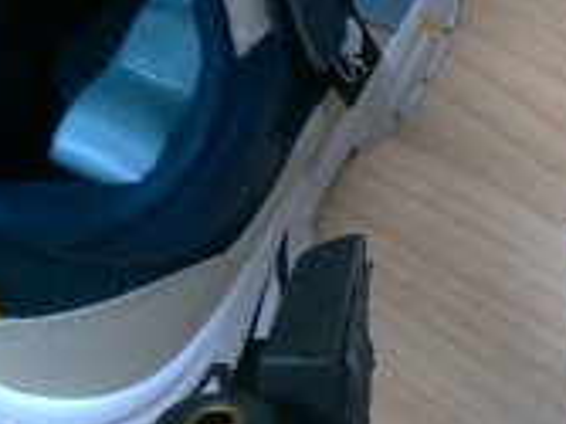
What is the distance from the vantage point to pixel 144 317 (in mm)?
151

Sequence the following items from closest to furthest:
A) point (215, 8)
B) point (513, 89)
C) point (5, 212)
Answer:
point (5, 212) < point (215, 8) < point (513, 89)

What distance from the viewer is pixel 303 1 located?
0.150 meters

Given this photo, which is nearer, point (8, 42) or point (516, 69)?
point (8, 42)

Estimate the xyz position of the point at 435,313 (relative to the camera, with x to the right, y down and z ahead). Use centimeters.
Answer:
(4.2, 2.8, 19.8)

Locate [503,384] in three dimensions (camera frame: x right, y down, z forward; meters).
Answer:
(0.058, 0.046, 0.186)

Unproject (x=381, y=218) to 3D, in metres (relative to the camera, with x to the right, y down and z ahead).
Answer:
(0.029, 0.002, 0.212)

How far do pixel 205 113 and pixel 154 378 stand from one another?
61 mm

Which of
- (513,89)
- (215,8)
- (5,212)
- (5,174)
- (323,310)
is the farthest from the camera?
(513,89)

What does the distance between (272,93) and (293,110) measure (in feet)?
0.034

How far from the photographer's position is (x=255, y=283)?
178 millimetres

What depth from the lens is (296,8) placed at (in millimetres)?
148

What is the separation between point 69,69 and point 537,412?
0.464 feet

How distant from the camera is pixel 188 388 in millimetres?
173

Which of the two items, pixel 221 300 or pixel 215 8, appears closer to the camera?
pixel 215 8

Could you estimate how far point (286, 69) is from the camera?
0.154m

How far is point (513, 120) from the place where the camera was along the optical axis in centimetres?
21.5

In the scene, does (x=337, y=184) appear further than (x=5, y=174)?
Yes

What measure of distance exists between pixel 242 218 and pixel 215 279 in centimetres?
1.5

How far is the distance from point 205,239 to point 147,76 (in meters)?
0.046

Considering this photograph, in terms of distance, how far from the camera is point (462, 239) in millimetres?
204

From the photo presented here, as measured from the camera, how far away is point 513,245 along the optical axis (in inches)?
7.88

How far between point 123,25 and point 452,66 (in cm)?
9.9
